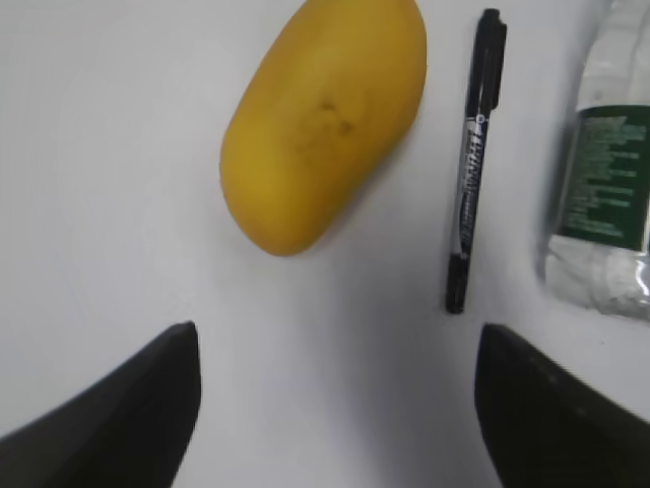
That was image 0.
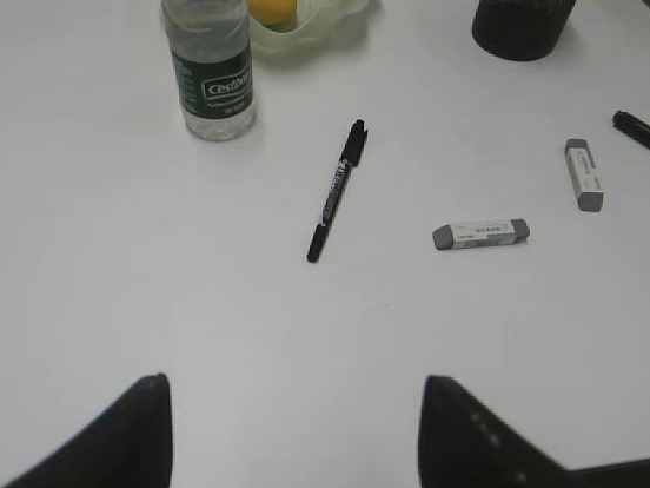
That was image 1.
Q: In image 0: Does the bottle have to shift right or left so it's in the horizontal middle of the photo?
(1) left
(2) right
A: (1)
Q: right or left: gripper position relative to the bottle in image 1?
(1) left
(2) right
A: (2)
